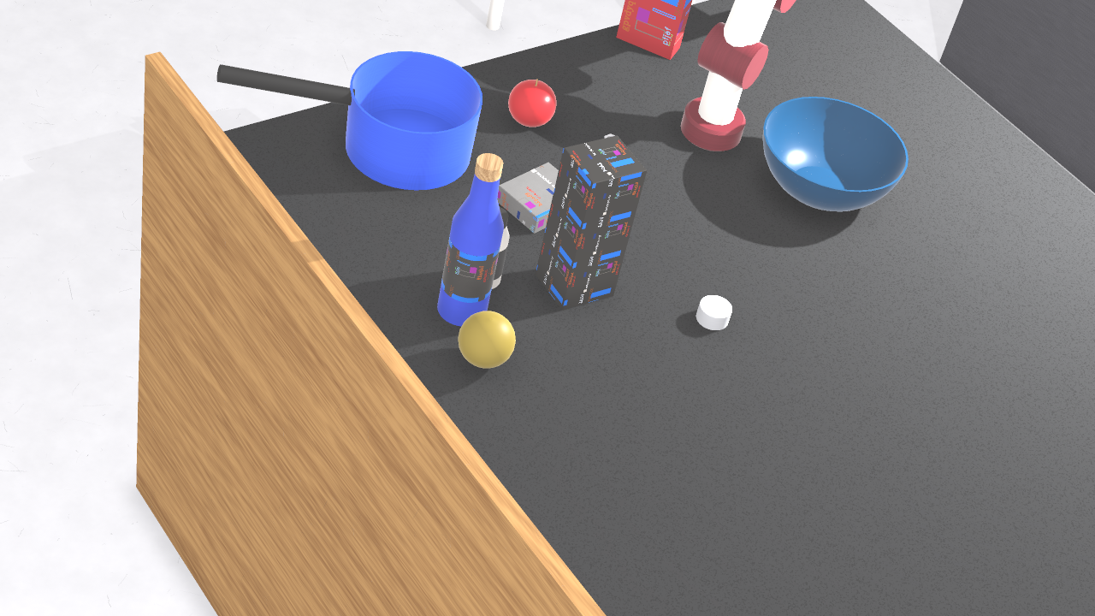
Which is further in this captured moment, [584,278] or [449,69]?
[449,69]

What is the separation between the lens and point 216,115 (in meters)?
3.430

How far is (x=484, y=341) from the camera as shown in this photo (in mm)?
2086

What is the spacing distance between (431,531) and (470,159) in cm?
63.2

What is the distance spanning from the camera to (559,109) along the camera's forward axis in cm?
251.4

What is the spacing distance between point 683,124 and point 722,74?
0.359 ft

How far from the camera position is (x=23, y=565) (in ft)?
8.635

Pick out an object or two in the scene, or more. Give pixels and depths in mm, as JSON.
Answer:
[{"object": "bottle", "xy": [473, 246], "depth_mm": 2088}, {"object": "bowl", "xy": [832, 153], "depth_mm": 2521}]

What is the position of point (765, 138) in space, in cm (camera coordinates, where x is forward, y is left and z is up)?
(241.3, -28.8, 22.4)

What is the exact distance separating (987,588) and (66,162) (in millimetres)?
1919

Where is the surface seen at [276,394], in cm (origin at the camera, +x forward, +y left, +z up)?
(219.0, 32.5, -10.4)

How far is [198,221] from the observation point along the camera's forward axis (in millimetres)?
2231

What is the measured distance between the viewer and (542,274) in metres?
2.245

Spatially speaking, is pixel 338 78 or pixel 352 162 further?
pixel 338 78

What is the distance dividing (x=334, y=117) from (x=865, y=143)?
2.374 feet

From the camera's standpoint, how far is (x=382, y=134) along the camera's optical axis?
2284mm

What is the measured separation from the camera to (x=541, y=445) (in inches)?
81.14

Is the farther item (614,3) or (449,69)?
(614,3)
